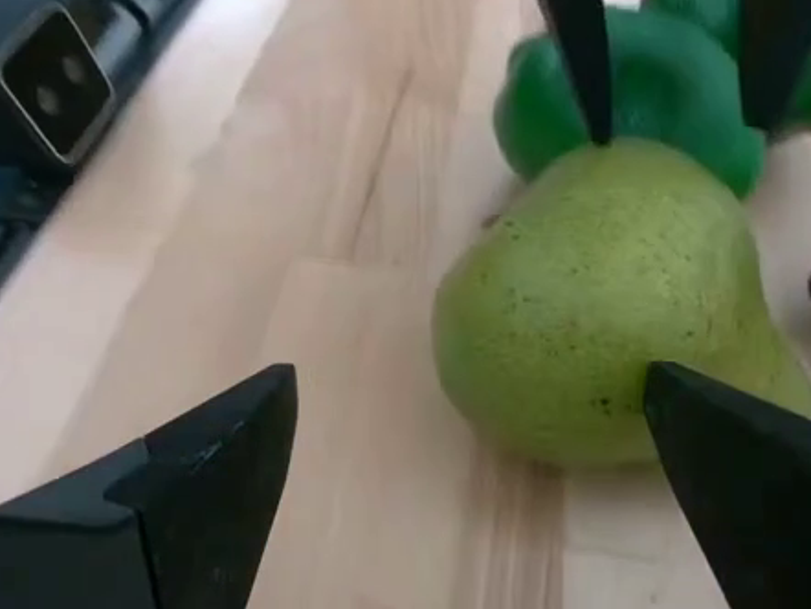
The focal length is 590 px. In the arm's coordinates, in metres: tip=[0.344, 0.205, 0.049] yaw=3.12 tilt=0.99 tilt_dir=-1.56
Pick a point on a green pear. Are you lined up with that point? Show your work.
Green pear: pixel (604, 283)
Where the gripper would land if it went straight down: (461, 484)
Gap right in the picture ≈ 0.029 m
Gap up in the picture ≈ 0.022 m
Picture right, in the arm's axes = (cos(yaw), sin(yaw)) = (cos(3.12), sin(3.12)) = (-1.000, 0.022)
Picture up, in the arm's axes = (-sin(yaw), cos(yaw)) = (-0.022, -1.000)
Move = gap right × picture right + gap up × picture up = 0.029 × (-1.000, 0.022) + 0.022 × (-0.022, -1.000) = (-0.029, -0.021) m
Target = tip + move = (0.344, 0.205) + (-0.029, -0.021) = (0.315, 0.184) m
Length of the move = √((-0.029)² + (-0.021)²) = 0.036 m
Lined up (within 0.02 m)? 0.036 ≥ 0.02, so no
